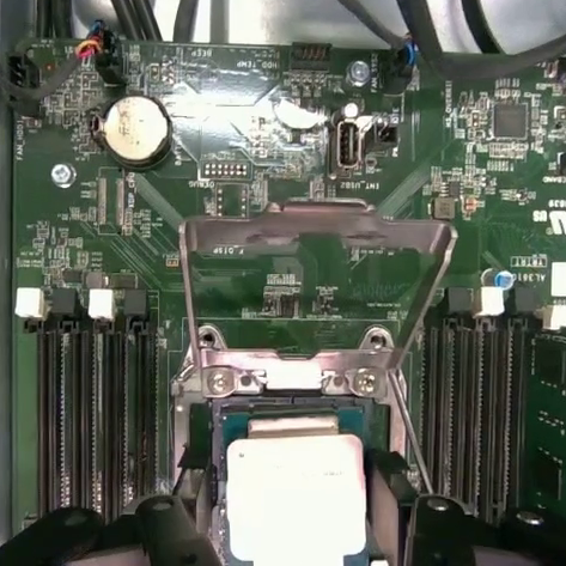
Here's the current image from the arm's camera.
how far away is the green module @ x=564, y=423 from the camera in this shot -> 13.8 centimetres.
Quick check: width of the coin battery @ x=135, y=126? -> 2.3 centimetres.
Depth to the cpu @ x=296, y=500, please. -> 13.5 centimetres.
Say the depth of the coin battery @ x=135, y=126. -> 14.8 centimetres.
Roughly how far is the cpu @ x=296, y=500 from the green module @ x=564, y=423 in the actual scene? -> 8.2 centimetres.
